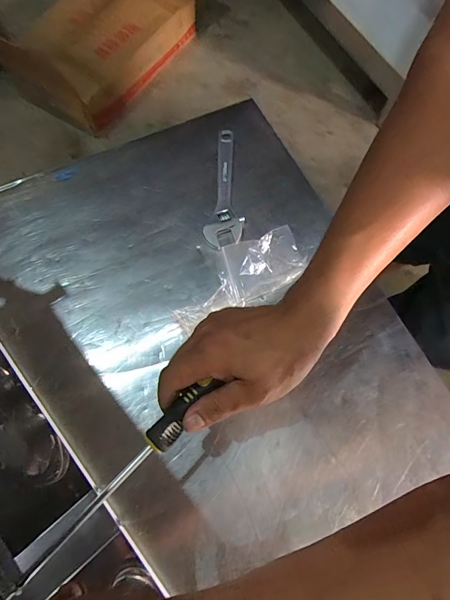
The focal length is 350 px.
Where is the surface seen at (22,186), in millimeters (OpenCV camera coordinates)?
(-281, -158, 481)

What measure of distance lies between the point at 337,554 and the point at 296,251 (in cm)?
34.1

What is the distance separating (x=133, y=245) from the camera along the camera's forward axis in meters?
0.459

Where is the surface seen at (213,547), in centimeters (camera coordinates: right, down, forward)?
(-1.2, 24.9, 34.9)

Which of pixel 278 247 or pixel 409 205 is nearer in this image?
pixel 409 205

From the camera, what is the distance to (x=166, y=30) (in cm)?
144.1

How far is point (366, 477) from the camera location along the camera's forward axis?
376 mm

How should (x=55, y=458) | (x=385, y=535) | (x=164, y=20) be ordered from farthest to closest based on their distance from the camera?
(x=164, y=20) > (x=55, y=458) > (x=385, y=535)

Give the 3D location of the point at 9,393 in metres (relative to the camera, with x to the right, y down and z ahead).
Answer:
(-0.310, 0.134, 0.497)

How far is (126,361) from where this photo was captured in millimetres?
409

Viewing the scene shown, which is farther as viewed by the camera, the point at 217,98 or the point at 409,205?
the point at 217,98

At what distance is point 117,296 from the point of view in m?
0.436

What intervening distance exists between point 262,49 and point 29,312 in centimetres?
144.1

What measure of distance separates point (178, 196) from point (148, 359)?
23.1 centimetres

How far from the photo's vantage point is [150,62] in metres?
1.431

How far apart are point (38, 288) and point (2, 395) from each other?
181 millimetres

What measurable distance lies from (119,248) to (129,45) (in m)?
1.234

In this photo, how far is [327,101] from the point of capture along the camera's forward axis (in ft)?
4.954

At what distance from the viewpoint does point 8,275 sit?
1.434ft

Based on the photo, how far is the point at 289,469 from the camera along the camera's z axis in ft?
1.245

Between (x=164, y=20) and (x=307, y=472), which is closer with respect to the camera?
(x=307, y=472)

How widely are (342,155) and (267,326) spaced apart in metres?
1.453

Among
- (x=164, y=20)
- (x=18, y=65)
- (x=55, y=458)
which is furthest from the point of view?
(x=164, y=20)
